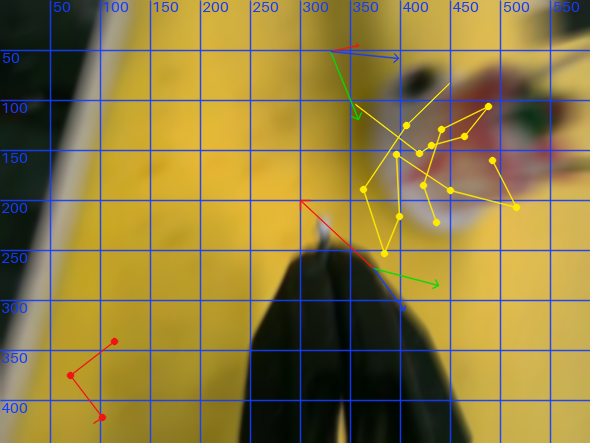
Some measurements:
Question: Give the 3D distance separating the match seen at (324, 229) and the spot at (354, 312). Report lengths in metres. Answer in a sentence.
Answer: From the match seen at (324, 229) to the spot at (354, 312) it is 0.039 meters.

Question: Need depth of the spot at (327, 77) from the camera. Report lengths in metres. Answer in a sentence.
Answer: The camera sees the spot at (327, 77) at a depth of 0.224 meters.

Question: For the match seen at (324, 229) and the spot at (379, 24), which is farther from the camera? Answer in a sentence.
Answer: Of the pair the match seen at (324, 229) and the spot at (379, 24), the one farther out is the spot at (379, 24).

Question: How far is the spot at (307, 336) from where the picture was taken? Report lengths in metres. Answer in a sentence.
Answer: The z-distance from the camera to the spot at (307, 336) is 0.063 meters.

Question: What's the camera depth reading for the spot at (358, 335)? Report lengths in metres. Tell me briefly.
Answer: The spot at (358, 335) is at a depth of 0.064 meters.

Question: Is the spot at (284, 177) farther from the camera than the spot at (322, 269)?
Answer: yes

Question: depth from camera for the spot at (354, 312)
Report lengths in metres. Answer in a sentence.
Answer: From where the picture was taken, the spot at (354, 312) is about 0.068 meters away.

